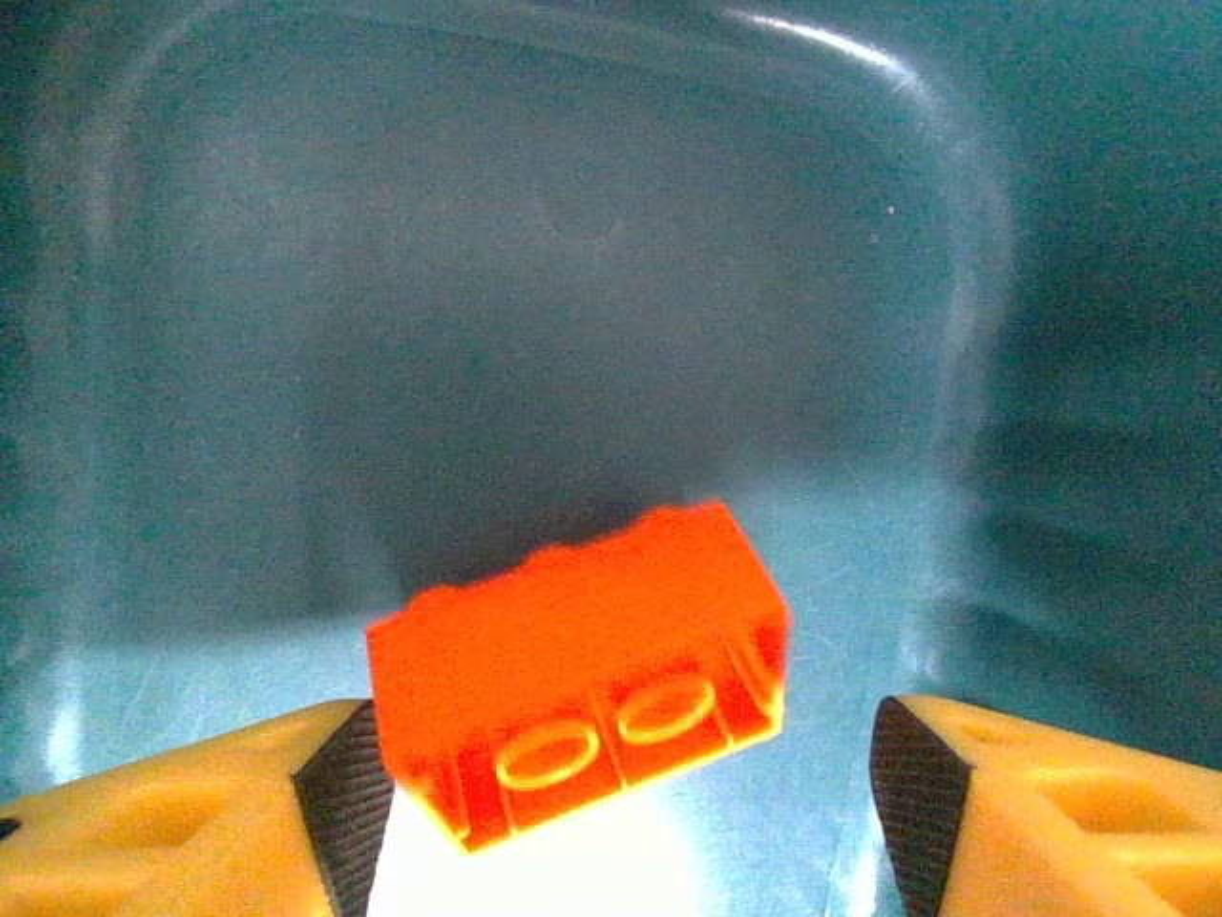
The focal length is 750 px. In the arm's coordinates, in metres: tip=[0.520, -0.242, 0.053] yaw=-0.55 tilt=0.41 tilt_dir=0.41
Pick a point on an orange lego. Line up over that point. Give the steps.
Orange lego: at (573, 669)
Spot straight below the gripper: (631, 732)
Error right in the picture: about -0.008 m
Error up in the picture: about 0.011 m
Picture right, in the arm's axes = (cos(yaw), sin(yaw)) = (cos(-0.55), sin(-0.55)) = (0.853, -0.523)
Picture up, in the arm's axes = (-sin(yaw), cos(yaw)) = (0.523, 0.853)
Move = error right * picture right + error up * picture up = -0.008 * (0.853, -0.523) + 0.011 * (0.523, 0.853) = (-0.001, 0.014) m
Target = tip + move = (0.520, -0.242) + (-0.001, 0.014) = (0.519, -0.228) m
Length of the move = sqrt((-0.001)^2 + 0.014^2) = 0.014 m
Lined up before moving (within 0.02 m)? 0.014 < 0.02, so yes
